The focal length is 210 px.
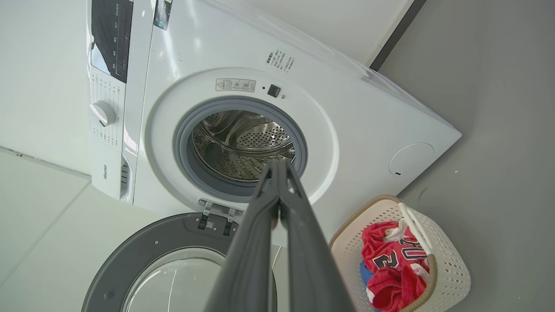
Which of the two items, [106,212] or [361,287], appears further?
[106,212]

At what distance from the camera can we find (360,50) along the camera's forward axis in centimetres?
93.5

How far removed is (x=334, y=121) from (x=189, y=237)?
0.488m

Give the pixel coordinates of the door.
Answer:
(130, 242)

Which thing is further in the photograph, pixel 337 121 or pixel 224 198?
pixel 224 198

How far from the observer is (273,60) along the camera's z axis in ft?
1.296

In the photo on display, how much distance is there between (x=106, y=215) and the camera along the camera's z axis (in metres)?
1.220

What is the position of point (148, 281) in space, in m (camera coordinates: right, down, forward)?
(-0.302, 0.307, 0.497)

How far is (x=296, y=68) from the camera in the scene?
403mm

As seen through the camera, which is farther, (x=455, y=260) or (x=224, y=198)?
(x=224, y=198)

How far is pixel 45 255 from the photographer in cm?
98.5

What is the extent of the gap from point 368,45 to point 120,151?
3.282 feet

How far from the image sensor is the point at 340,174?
563mm

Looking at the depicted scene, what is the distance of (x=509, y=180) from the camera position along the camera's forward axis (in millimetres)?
408

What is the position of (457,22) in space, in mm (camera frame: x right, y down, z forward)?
(577, -413, 647)

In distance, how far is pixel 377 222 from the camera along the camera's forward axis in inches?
22.70

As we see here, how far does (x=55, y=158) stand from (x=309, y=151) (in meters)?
1.561

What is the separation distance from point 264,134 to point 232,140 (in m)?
0.151
